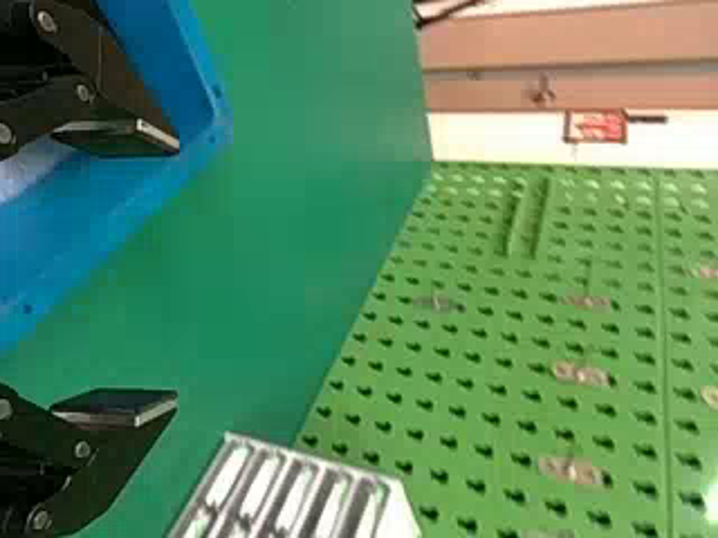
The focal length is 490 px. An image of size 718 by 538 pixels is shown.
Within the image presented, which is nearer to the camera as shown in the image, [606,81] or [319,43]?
[319,43]

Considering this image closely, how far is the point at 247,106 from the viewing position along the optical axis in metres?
0.564

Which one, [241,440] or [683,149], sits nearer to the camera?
[241,440]

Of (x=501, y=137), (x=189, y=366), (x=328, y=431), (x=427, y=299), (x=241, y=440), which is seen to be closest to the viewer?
(x=189, y=366)

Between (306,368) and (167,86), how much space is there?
1.570ft

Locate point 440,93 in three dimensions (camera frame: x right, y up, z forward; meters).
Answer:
(0.299, 0.638, 1.744)

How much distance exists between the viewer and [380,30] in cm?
85.2

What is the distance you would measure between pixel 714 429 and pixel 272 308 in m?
0.599

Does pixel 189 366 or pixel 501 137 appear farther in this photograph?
pixel 501 137

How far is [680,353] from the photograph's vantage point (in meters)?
0.684

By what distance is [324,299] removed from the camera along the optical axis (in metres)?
0.768

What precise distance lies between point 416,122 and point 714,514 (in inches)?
33.74

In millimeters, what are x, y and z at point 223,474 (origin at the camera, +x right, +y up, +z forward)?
(-148, -225, 537)

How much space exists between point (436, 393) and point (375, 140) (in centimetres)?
45.6

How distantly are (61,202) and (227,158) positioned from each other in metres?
0.238

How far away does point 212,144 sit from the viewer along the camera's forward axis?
37.0 centimetres

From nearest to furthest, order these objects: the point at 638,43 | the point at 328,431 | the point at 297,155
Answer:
1. the point at 297,155
2. the point at 328,431
3. the point at 638,43

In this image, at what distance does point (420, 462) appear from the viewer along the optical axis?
658 mm

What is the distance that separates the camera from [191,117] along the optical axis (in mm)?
374

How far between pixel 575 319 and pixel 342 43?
571 mm

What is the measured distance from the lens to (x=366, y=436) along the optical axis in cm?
70.7

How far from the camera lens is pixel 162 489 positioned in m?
0.506

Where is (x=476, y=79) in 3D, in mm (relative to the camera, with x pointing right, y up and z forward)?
(441, 707, 1784)
